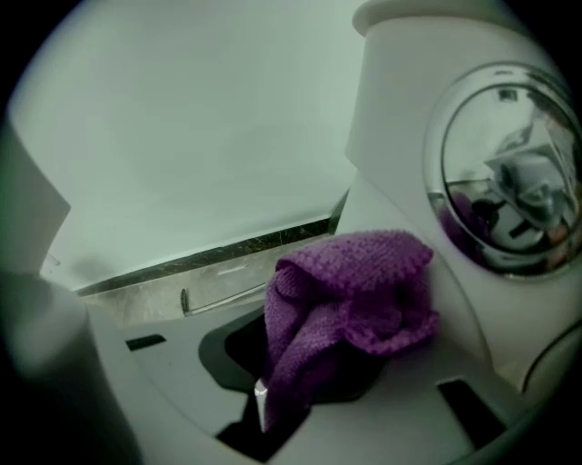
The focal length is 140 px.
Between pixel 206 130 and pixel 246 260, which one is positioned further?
pixel 246 260

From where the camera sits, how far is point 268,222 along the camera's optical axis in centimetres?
44.6

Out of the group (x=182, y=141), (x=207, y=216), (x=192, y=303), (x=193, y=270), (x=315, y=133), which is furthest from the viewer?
(x=193, y=270)

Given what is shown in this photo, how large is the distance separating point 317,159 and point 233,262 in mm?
473

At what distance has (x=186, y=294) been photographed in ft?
1.393

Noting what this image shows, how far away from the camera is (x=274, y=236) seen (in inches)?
20.08

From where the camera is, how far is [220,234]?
0.412 m

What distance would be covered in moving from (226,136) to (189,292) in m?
0.539

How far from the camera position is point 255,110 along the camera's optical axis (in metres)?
0.197

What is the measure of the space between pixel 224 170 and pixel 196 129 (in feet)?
0.331

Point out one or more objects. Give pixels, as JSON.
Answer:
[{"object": "purple cloth", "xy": [350, 303]}, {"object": "chrome button", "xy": [509, 172]}]

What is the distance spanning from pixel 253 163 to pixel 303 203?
20.5 cm

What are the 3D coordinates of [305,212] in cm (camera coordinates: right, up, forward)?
(4.3, 7.1, 47.2)

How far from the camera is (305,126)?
248mm

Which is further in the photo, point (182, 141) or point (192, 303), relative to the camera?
point (192, 303)

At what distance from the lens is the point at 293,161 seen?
309mm

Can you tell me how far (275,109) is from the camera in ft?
0.677

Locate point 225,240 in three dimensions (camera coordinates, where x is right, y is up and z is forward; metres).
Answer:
(-0.229, -0.023, 0.438)
